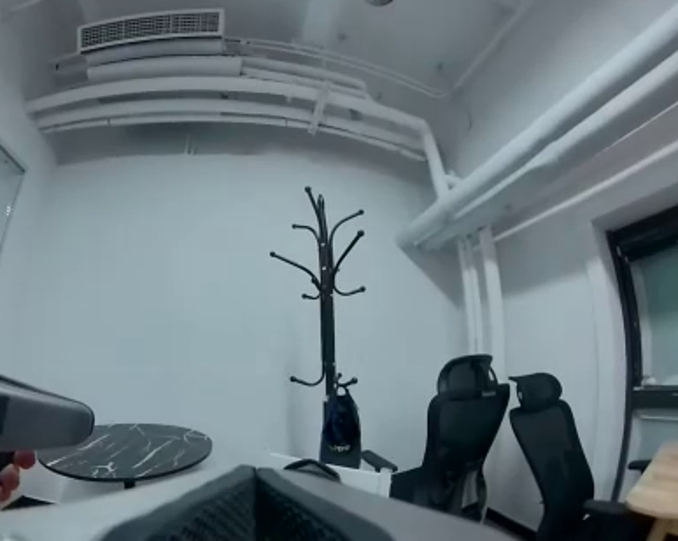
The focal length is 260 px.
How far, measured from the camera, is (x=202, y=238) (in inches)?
62.81

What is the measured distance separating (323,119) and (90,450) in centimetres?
237.3

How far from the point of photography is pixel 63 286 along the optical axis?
44.42 inches

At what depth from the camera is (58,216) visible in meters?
1.252

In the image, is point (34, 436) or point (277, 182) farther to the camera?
point (277, 182)

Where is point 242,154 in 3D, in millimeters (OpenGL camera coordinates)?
(-683, 914, -1941)

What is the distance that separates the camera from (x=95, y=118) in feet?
4.295

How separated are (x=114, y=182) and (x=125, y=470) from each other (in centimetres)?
190.2

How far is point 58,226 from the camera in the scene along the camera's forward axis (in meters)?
1.231

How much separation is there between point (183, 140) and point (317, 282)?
174.1cm

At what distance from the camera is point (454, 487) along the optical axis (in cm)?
93.2

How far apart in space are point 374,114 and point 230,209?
3.931 feet

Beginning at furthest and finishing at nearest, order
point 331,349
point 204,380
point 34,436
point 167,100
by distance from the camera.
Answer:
point 167,100 → point 204,380 → point 331,349 → point 34,436

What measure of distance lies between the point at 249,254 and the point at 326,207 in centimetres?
70.1

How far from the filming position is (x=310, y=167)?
2.124 m

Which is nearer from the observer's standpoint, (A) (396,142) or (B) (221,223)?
(B) (221,223)

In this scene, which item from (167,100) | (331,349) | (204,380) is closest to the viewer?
(331,349)

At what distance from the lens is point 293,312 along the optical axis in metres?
1.668

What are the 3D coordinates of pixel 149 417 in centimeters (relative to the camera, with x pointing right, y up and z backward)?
(-107.1, -82.9, -110.2)

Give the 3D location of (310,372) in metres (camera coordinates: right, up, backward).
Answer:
(-0.157, -0.631, -1.581)

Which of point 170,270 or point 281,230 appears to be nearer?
point 170,270

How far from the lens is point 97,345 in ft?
3.637

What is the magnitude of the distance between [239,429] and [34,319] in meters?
1.583
